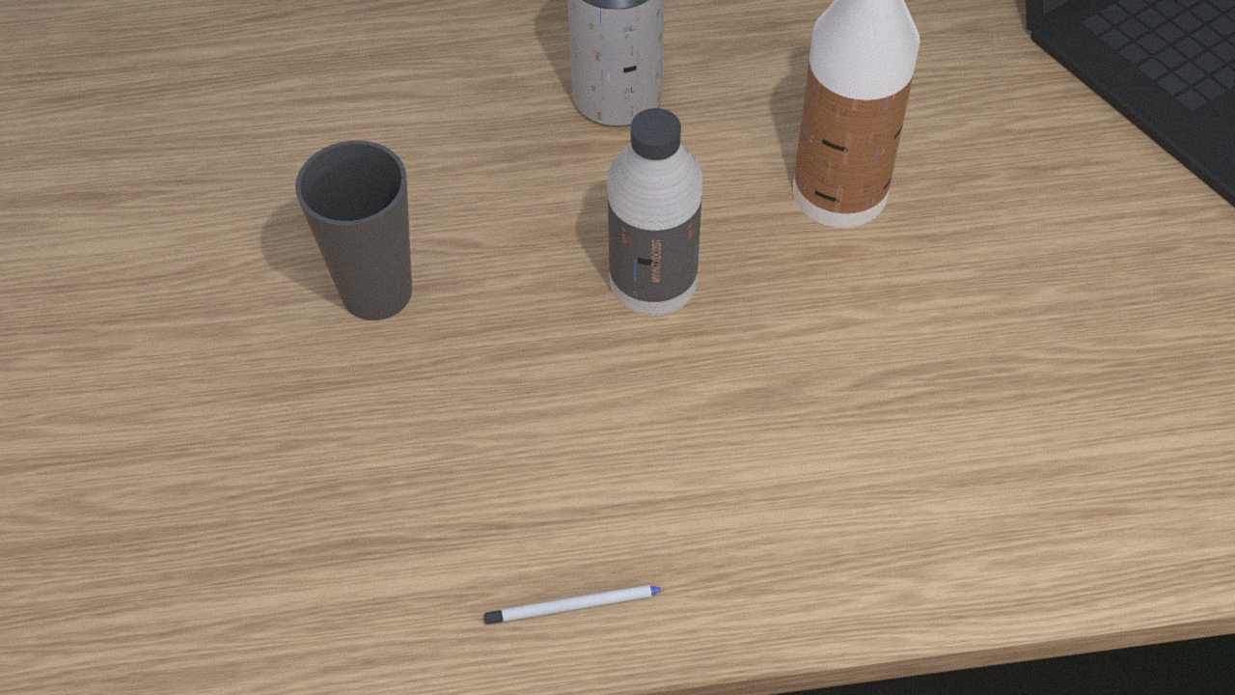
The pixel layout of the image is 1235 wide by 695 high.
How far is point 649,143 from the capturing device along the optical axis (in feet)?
2.955

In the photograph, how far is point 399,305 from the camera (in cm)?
101.4

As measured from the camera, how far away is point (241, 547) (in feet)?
3.025

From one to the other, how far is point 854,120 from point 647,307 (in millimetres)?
179

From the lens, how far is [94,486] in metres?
0.947

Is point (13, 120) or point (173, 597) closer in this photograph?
point (173, 597)

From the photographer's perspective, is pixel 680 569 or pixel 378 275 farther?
pixel 378 275

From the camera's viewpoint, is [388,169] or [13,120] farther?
[13,120]

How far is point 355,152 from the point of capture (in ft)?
3.147

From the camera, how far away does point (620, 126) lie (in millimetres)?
1111

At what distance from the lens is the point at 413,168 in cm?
109.1

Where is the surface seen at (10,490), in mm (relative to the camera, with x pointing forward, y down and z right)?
(946, 88, -375)

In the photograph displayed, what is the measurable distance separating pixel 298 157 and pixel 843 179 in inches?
15.27

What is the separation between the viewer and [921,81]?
1134mm

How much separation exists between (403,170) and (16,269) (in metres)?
0.301

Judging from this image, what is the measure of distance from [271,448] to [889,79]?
0.447 m

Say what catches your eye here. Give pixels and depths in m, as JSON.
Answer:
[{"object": "cup", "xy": [368, 243], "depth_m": 0.938}]

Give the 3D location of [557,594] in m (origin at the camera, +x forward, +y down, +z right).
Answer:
(0.903, 0.145, -0.036)
